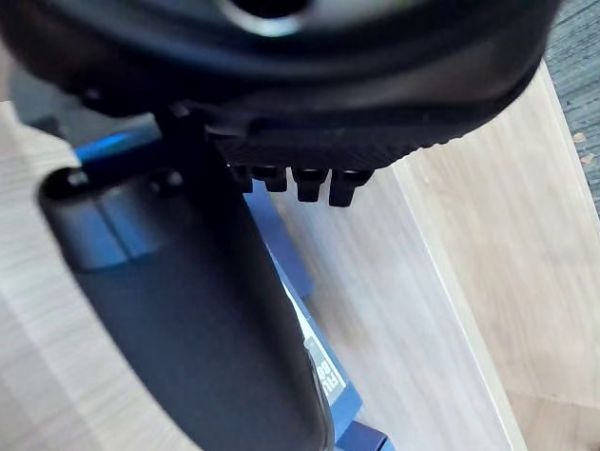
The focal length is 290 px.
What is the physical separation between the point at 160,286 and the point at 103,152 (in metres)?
0.026

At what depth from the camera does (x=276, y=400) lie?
0.064 meters

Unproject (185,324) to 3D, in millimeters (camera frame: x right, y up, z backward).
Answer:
(-20, -18, -51)

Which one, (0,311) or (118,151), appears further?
(0,311)

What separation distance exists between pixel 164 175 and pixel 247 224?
0.019 metres

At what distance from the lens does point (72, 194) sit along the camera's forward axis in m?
0.047

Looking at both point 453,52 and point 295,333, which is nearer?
point 453,52

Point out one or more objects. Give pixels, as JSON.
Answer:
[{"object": "shelf board", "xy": [425, 284]}, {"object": "blue folder", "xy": [325, 380]}]

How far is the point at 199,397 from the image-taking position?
57 millimetres

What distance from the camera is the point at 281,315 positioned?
67 mm

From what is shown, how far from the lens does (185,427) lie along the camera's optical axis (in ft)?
0.198

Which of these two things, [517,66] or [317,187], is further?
[317,187]

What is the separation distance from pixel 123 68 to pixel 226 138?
0.077 feet

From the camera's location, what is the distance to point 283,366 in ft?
0.211

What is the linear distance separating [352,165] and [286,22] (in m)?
0.047

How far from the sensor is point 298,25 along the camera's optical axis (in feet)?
0.140

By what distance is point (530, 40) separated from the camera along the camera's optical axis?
47mm

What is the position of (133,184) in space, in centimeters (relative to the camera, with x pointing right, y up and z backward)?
(-2.6, 0.6, -4.6)
